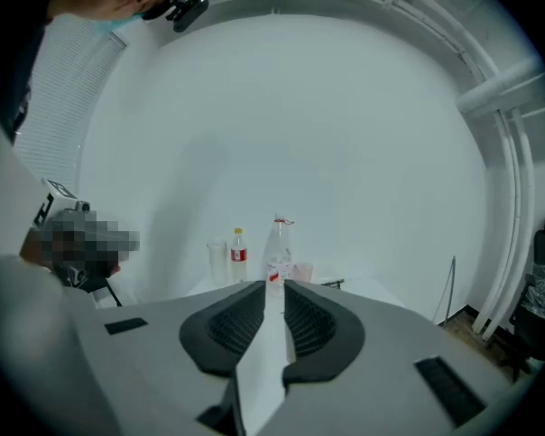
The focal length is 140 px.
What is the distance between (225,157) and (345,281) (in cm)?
77.9

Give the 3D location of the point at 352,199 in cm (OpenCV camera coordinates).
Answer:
(34.6, -8.1, 53.5)

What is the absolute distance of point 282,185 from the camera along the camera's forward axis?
1.819 ft

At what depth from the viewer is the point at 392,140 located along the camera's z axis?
0.482 m

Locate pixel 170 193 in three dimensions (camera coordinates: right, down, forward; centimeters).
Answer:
(-52.2, -12.2, 60.2)

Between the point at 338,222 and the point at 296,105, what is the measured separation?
22.43 inches

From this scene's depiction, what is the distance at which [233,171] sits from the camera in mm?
566

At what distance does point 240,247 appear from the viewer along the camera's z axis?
51.9 cm

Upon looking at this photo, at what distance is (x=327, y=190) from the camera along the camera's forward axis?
0.540 metres

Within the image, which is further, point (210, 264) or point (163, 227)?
point (163, 227)

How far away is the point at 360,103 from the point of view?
477 millimetres

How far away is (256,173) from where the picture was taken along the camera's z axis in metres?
0.559

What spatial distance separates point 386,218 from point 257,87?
898 millimetres

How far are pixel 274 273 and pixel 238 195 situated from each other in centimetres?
34.8

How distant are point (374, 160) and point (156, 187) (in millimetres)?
1117

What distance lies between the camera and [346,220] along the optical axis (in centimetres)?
54.7

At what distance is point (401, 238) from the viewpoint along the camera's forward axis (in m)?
0.529

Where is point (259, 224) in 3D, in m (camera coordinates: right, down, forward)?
(-0.056, 0.027, 0.579)

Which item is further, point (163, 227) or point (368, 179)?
point (163, 227)

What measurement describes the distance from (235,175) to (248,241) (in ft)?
0.963

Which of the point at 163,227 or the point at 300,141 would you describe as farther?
the point at 163,227
